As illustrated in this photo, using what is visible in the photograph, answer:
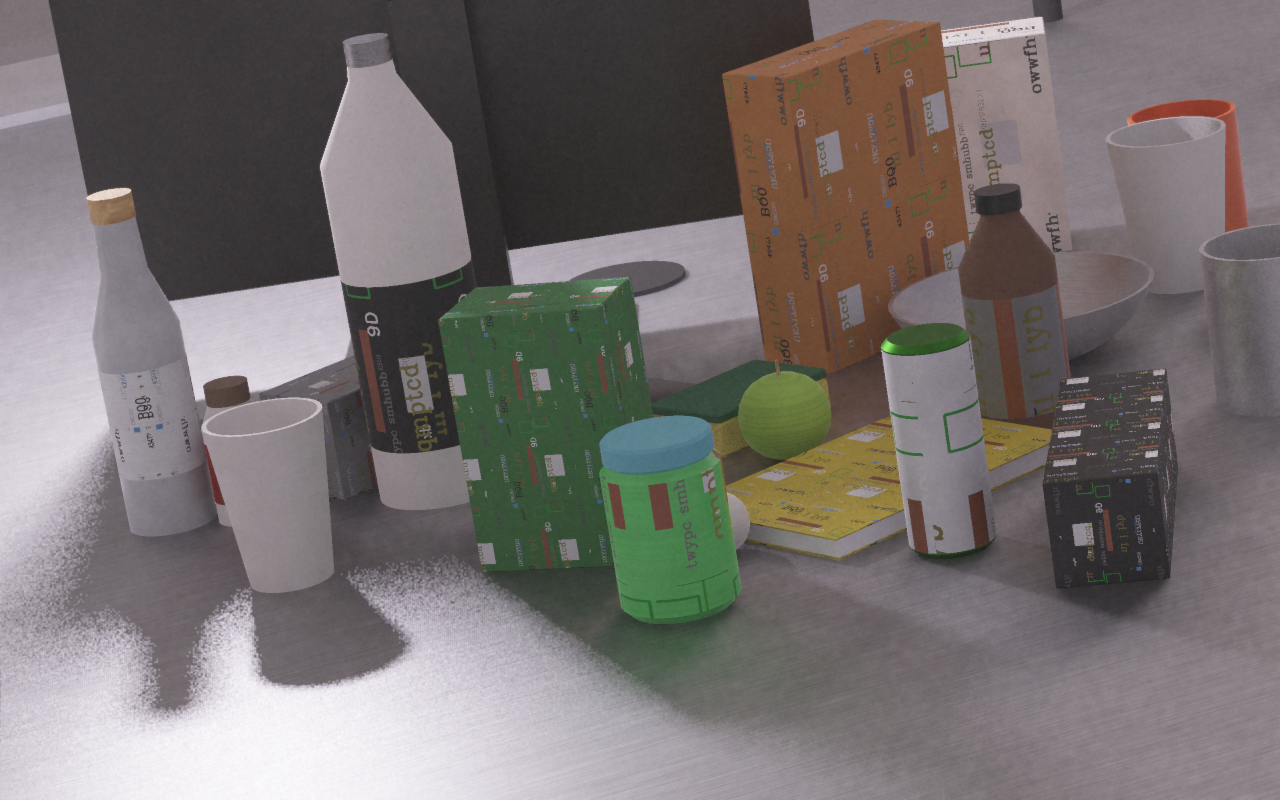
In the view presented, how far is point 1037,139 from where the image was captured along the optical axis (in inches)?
113.64

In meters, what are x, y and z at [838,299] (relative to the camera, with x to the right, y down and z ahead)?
(0.140, -0.071, 2.688)

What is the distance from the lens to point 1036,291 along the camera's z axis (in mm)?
2452

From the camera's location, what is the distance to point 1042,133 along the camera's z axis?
2.885 metres

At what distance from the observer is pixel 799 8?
282.3 centimetres

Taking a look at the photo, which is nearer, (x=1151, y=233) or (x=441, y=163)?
(x=441, y=163)

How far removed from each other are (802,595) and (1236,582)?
0.259m

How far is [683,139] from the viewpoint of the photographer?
2.851 metres

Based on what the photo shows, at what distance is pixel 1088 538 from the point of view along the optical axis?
2.187 metres

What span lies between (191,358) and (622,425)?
2.475 feet

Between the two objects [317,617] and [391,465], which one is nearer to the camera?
[317,617]

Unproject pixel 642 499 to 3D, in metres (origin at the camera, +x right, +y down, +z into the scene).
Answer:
(0.001, 0.058, 2.217)

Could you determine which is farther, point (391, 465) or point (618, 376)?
point (391, 465)

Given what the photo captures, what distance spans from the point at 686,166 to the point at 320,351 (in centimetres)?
33.4

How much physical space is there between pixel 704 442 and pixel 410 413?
13.60 inches

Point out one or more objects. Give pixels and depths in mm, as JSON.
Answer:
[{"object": "box", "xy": [1111, 479], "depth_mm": 2174}]

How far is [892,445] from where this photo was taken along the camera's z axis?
2.464 meters

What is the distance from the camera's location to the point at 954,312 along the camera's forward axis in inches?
106.99
